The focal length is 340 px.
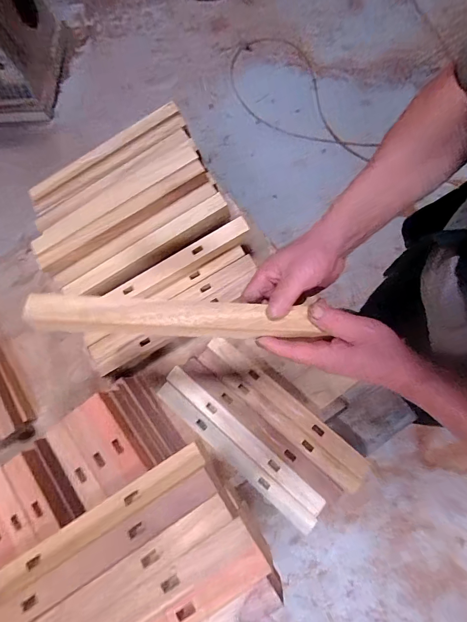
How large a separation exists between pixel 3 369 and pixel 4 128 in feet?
4.949

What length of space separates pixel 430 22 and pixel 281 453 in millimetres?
2013

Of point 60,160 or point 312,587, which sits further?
point 60,160

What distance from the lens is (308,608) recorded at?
1.118 metres

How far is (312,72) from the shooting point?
1.583 metres

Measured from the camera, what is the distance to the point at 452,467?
115.3 cm

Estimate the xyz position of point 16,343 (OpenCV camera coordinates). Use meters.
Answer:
(-0.438, 0.066, 0.688)

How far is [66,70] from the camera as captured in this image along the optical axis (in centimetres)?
159.8

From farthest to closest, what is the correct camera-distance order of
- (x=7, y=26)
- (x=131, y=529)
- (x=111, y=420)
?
1. (x=7, y=26)
2. (x=111, y=420)
3. (x=131, y=529)

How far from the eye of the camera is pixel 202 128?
60.80 inches

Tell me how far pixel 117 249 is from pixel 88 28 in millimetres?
1686

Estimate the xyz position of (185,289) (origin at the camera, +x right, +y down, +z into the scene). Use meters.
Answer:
(-0.084, -0.037, 0.595)

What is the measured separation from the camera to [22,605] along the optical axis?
36.1 centimetres

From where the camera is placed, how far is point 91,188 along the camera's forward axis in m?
0.628

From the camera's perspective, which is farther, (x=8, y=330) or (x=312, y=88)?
(x=312, y=88)

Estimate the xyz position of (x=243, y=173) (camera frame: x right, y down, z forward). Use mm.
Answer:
(41, -578, 1427)

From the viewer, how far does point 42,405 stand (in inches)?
24.47

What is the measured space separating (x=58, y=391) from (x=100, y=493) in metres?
0.273

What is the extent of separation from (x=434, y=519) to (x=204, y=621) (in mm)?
1111

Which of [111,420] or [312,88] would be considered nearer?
[111,420]

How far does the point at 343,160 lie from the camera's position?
146.4cm

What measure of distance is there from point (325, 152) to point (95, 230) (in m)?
1.216

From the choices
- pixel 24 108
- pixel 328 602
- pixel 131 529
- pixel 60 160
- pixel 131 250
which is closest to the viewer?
pixel 131 529
